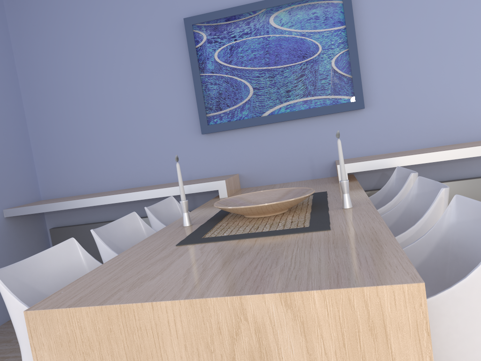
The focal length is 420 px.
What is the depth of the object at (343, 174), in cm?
185.0
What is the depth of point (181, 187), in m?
1.990
